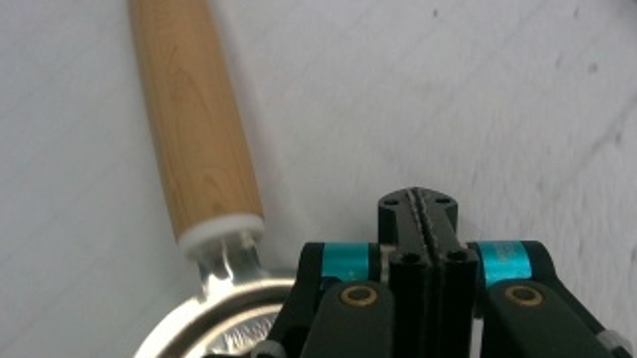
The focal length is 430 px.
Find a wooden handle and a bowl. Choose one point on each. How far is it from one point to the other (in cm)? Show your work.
Wooden handle: at (190, 112), depth ≈ 11.0 cm
Bowl: at (160, 355), depth ≈ 9.3 cm
Gap across the image ≈ 5.6 cm
Depth gap = 11.0 - 9.3 = 1.7 cm
Straight-line distance = sqrt(gap across the image^2 + depth gap^2) = sqrt(5.6^2 + 1.7^2) = 5.9 cm
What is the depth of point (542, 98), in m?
0.125
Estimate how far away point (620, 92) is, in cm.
12.4
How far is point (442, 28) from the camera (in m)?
0.133
